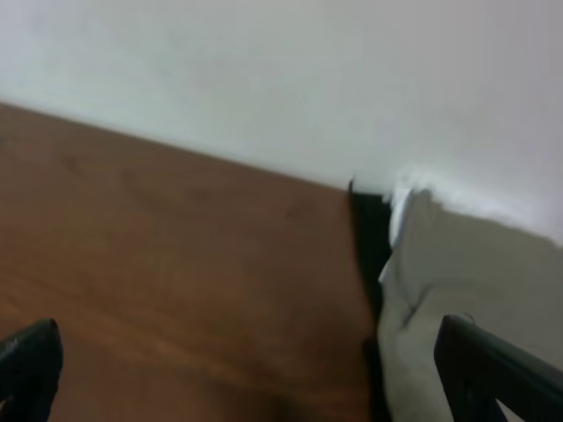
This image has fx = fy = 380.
(1) What's the camera's distance to the surface at [97, 195], in centimeters?
Solution: That's 47.0 centimetres.
(2) Which one's further back, the surface at [326, 334] or the surface at [536, 155]?
Solution: The surface at [536, 155] is farther.
(3) Depth reading at the surface at [350, 219], in centimeters?
Solution: 54.9 centimetres.
(4) Which is the far one, the surface at [414, 144] or the surface at [486, 48]?
Solution: It's the surface at [414, 144].
(5) Say the depth of the surface at [507, 392]. Report lengths in centimeters.
Solution: Depth: 7.5 centimetres.
